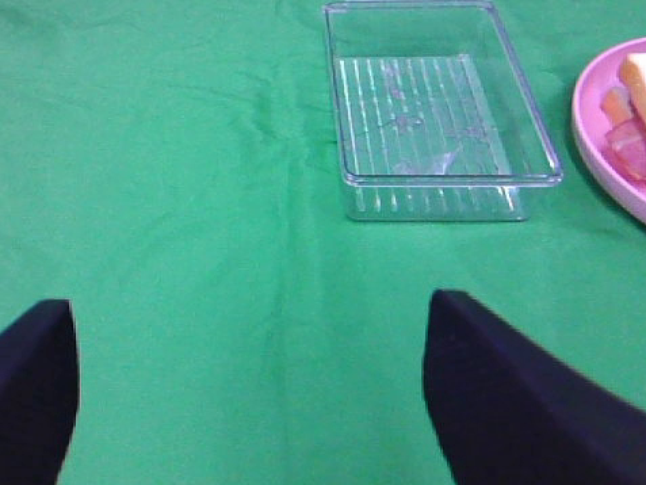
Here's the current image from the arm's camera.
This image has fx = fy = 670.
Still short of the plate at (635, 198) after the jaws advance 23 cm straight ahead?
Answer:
yes
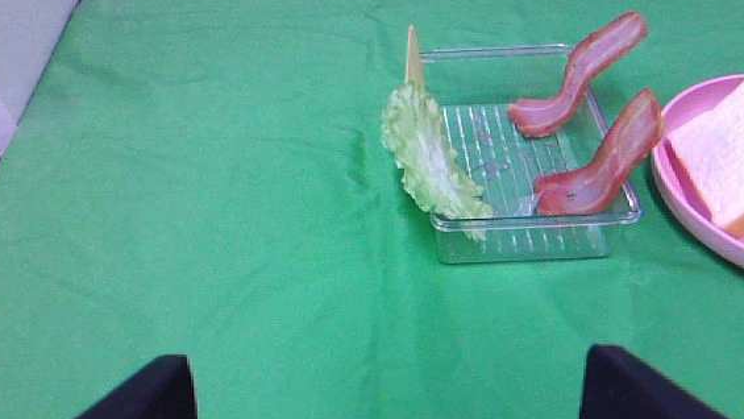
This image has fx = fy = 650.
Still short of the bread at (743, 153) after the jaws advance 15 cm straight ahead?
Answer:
yes
